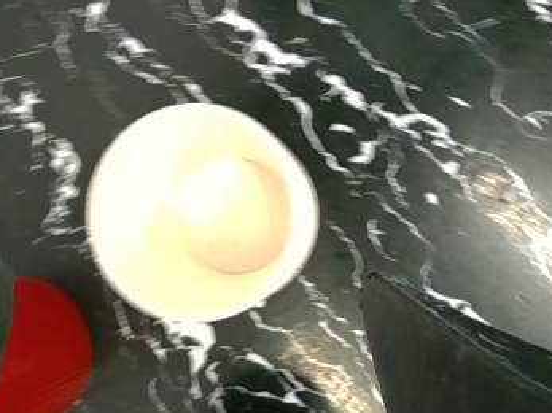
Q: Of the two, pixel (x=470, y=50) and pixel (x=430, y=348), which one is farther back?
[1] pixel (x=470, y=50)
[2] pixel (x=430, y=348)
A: 1
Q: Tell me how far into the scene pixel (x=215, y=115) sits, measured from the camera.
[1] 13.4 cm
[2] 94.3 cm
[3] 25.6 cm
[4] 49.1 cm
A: 3
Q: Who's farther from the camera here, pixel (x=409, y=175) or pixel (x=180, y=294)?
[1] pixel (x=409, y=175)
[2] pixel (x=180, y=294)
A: 1
